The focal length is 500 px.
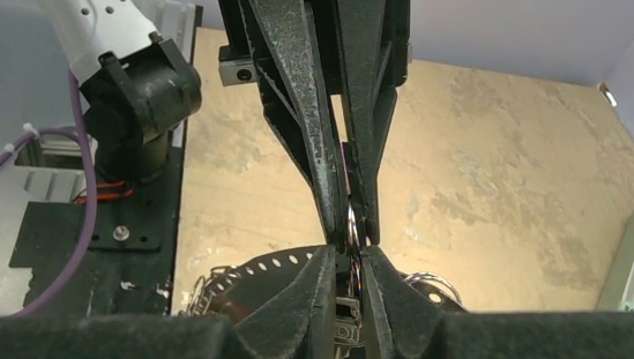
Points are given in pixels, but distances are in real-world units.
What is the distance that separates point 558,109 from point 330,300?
2.646 feet

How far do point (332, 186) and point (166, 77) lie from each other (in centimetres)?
31.6

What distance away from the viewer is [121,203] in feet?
1.609

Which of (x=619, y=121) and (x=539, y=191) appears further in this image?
(x=619, y=121)

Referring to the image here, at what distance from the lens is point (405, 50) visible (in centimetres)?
19.6

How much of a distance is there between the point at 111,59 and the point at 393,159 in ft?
1.160

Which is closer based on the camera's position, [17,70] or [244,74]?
[244,74]

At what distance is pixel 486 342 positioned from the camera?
0.033m

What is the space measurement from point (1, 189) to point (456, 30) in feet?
2.096

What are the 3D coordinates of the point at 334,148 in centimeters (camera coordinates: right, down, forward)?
(0.5, -1.0, 15.1)

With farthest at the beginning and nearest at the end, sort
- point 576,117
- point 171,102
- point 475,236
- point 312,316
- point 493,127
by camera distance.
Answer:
point 576,117
point 493,127
point 475,236
point 171,102
point 312,316

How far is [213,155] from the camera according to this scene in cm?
56.4

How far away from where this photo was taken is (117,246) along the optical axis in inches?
18.32

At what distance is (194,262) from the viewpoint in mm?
482

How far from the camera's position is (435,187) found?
0.619 m

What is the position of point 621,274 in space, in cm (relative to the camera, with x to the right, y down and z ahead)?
(32.7, 10.2, 51.7)

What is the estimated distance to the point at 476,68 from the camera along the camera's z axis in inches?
33.26

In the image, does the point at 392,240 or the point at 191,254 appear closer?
the point at 191,254

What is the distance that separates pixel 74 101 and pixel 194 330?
44.5 centimetres

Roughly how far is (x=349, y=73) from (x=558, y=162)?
659mm

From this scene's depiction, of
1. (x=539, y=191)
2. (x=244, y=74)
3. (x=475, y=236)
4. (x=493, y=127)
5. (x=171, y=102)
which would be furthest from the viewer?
(x=493, y=127)

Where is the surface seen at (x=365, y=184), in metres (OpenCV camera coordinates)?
(0.015, 0.001, 0.151)

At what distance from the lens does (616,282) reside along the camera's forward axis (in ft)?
1.701
